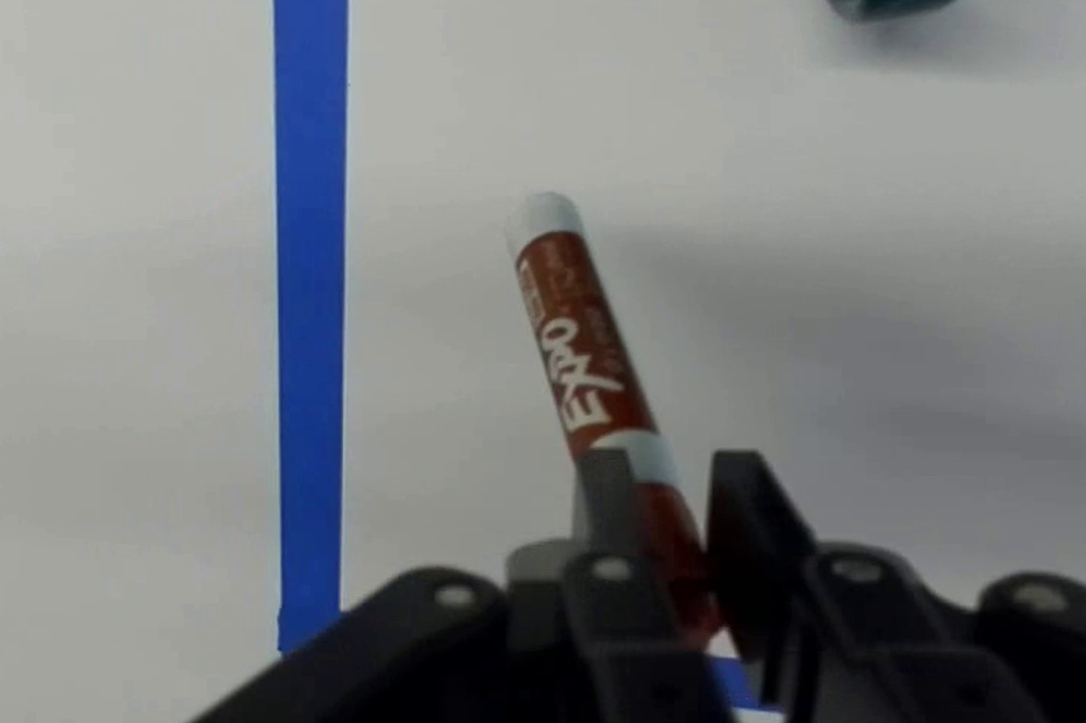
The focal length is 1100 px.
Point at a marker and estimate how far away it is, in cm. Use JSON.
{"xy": [601, 404], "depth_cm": 19.1}
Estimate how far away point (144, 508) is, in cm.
42.9
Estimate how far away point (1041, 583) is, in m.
0.122
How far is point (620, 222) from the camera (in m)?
0.356
